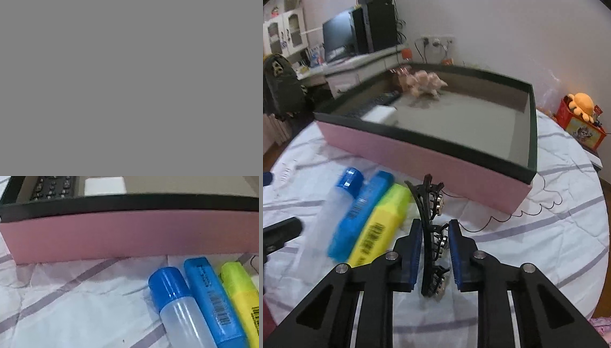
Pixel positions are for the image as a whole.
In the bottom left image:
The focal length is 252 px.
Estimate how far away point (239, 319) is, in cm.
15.4
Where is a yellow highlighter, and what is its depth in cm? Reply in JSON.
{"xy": [257, 326], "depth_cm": 14.8}
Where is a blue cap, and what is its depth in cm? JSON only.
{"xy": [170, 287], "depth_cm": 16.2}
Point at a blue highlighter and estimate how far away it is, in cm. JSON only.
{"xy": [216, 310], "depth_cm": 15.7}
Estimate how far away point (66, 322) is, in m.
0.168
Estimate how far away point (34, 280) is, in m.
0.190
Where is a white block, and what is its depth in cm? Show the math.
Pixel: (106, 186)
Opposite edges: (84, 187), (125, 184)
Size in the image = √((125 − 84)² + (187 − 184)²) = 41 px
True size ≈ 3.8 cm
Distance = focal length × true size / size in the image = 252 × 3.8 / 41 = 23.4 cm
